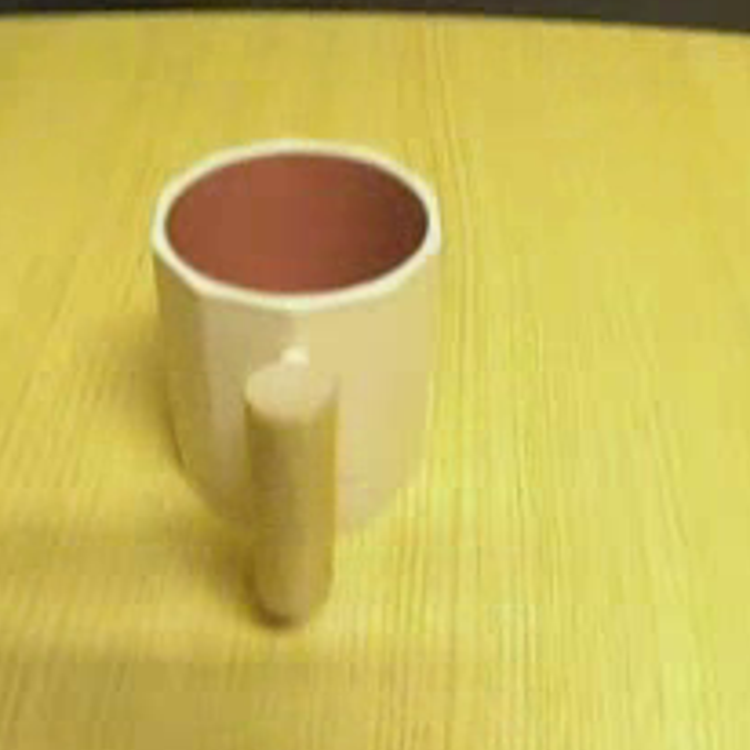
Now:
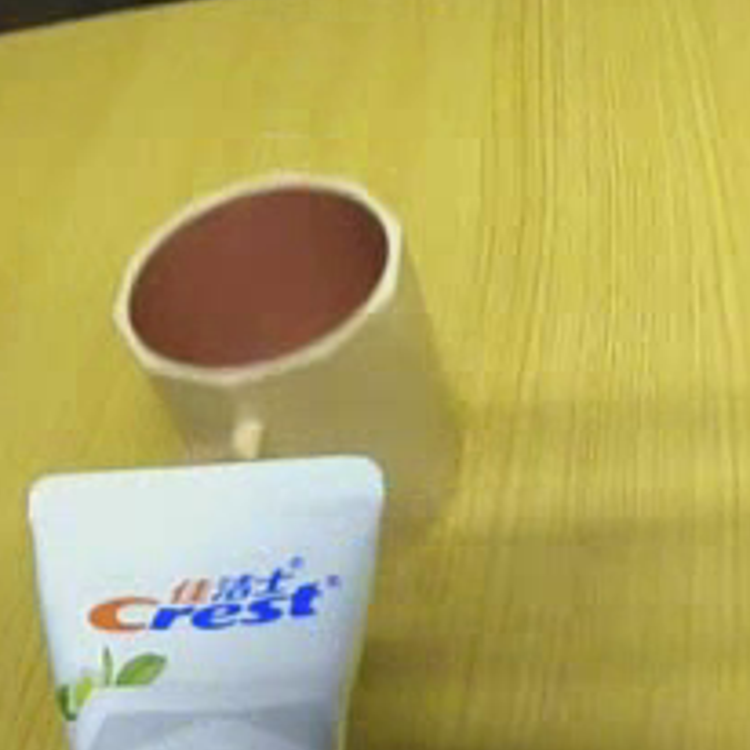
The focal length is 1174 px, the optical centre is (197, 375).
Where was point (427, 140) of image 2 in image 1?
hidden
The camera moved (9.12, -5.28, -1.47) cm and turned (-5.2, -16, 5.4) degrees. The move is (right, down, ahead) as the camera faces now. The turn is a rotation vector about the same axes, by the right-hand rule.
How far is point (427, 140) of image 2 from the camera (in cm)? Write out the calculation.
Match in image 1: hidden, so can't triangulate
Depth by eye ≈ 47.7 cm
